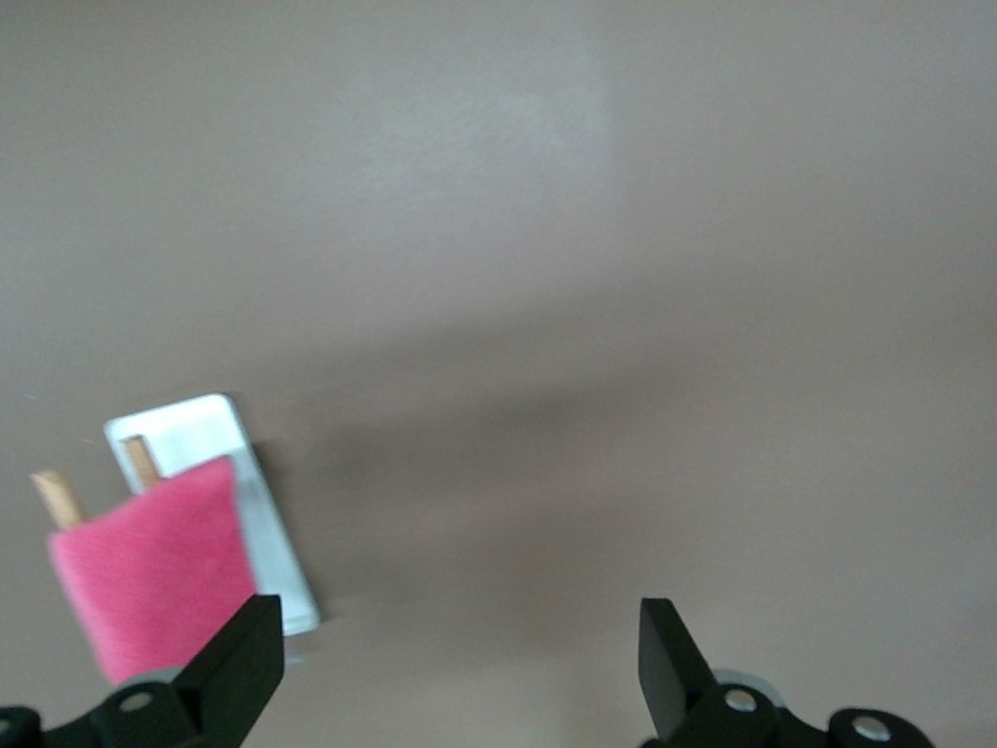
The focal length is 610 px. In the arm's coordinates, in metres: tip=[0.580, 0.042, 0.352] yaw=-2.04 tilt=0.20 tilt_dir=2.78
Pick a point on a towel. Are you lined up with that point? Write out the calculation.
Towel: at (158, 569)
Where the gripper would land: (480, 333)
Error right in the picture ≈ -0.219 m
Error up in the picture ≈ -0.123 m
Picture right, in the arm's axes = (cos(yaw), sin(yaw)) = (cos(-2.04), sin(-2.04)) = (-0.452, -0.892)
Picture up, in the arm's axes = (-sin(yaw), cos(yaw)) = (0.892, -0.452)
Move = error right × picture right + error up × picture up = -0.219 × (-0.452, -0.892) + (-0.123) × (0.892, -0.452) = (-0.011, 0.251) m
Goal = tip + move = (0.580, 0.042) + (-0.011, 0.251) = (0.569, 0.293) m
Length of the move = √((-0.011)² + 0.251²) = 0.251 m
Lined up (within 0.02 m)? 0.251 ≥ 0.02, so no
